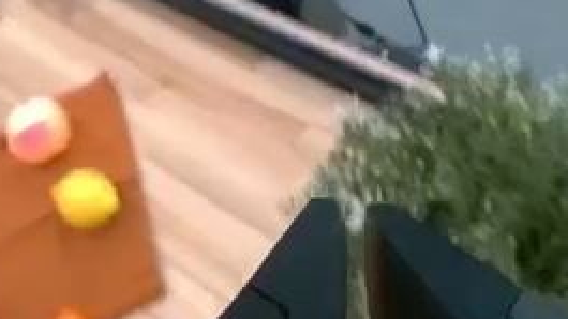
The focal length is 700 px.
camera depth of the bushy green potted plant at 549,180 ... 27 cm
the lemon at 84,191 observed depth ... 53 cm
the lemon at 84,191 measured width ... 4 cm
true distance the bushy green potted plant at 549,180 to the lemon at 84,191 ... 36 cm
